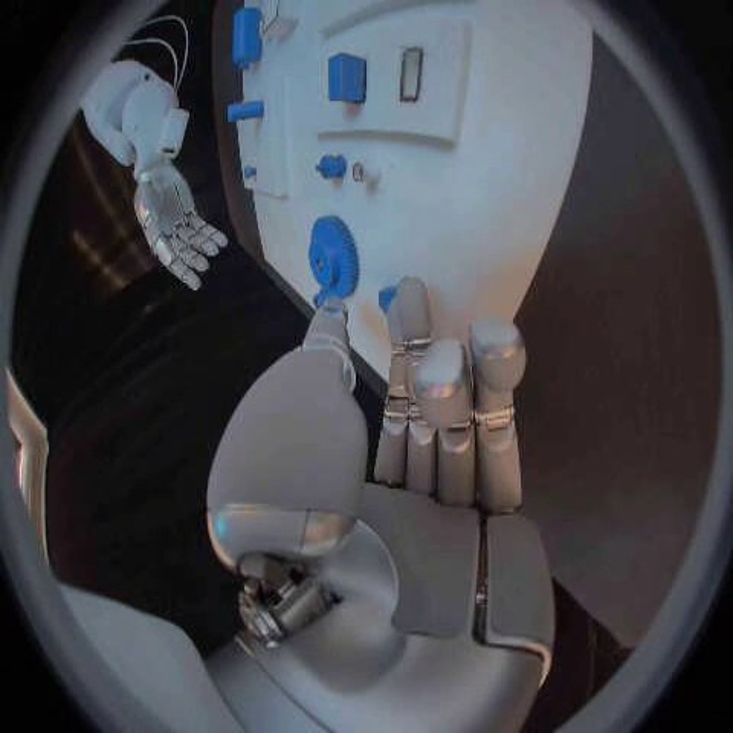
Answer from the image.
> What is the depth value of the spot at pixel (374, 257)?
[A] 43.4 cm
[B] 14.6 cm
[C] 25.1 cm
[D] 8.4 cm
[B]
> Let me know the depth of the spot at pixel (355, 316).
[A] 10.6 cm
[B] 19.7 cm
[B]
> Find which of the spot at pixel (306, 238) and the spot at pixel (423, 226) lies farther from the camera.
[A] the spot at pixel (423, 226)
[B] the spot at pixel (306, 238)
[B]
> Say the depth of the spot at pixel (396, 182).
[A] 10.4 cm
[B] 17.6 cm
[A]
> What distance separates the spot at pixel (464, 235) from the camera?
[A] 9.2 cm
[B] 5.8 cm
[A]
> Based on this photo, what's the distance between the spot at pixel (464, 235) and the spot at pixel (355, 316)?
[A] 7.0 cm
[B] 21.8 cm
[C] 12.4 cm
[C]
